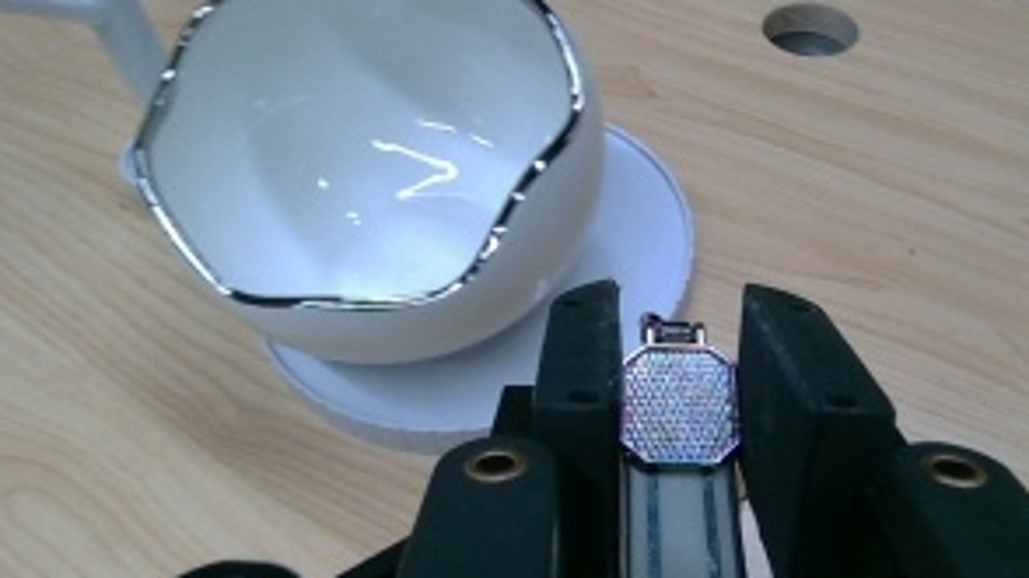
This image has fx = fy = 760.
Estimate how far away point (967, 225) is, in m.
0.307
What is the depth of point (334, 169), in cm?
27.7
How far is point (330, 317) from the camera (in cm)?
20.3
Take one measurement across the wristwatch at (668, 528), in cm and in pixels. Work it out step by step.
Actual span ≈ 1.3 cm
Edge pixels: (624, 528), (736, 528)
Apparent span = 736 - 624 = 112 px
